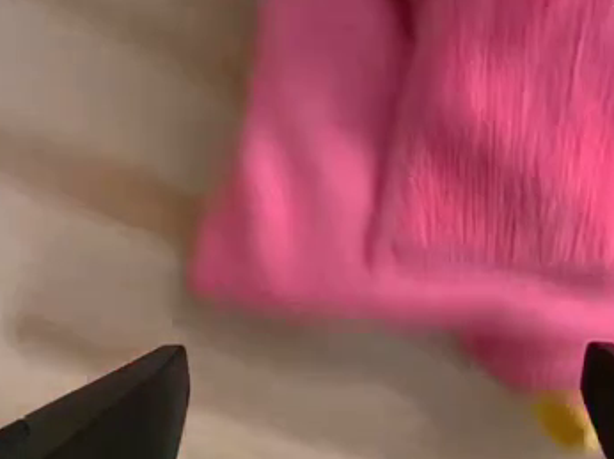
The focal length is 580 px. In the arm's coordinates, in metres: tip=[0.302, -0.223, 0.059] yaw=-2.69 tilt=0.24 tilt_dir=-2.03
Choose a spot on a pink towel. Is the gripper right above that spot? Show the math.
Pink towel: at (542, 147)
Spot straight below the gripper: (343, 303)
Offset right in the picture ≈ 0.053 m
Offset up in the picture ≈ 0.041 m
Picture right, in the arm's axes = (cos(yaw), sin(yaw)) = (cos(-2.69), sin(-2.69)) = (-0.900, -0.436)
Picture up, in the arm's axes = (-sin(yaw), cos(yaw)) = (0.436, -0.900)
Move = offset right × picture right + offset up × picture up = 0.053 × (-0.900, -0.436) + 0.041 × (0.436, -0.900) = (-0.030, -0.060) m
Goal = tip + move = (0.302, -0.223) + (-0.030, -0.060) = (0.272, -0.283) m
Distance to move = √((-0.030)² + (-0.060)²) = 0.067 m
Lined up (within 0.02 m)? 0.067 ≥ 0.02, so no
